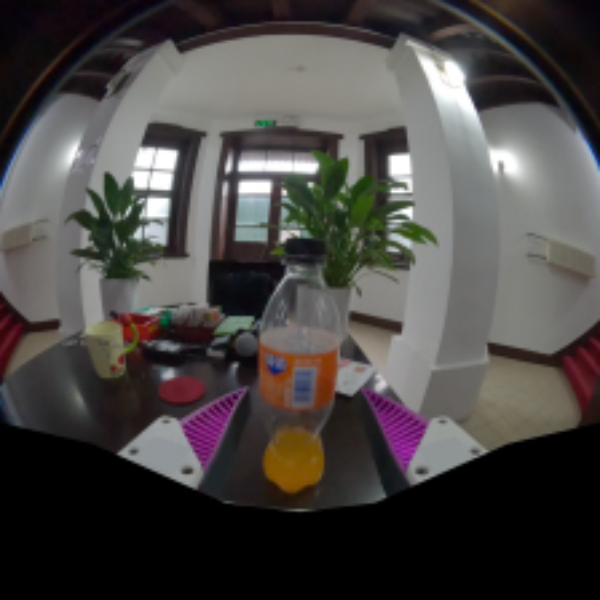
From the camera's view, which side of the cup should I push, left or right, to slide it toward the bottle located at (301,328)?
left
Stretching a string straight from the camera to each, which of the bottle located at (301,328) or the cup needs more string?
the cup
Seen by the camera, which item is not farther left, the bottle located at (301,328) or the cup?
the bottle
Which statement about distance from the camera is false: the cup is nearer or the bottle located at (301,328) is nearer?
the cup is nearer
